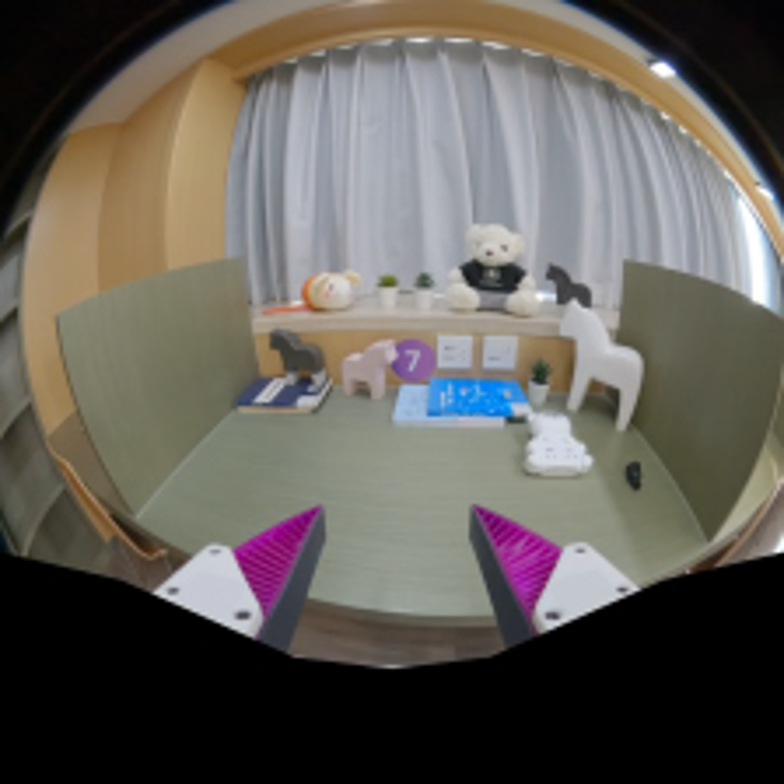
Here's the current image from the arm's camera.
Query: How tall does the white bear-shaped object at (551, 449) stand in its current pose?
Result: Its top is 5.9 cm up.
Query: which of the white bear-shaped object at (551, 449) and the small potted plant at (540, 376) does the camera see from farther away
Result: The small potted plant.
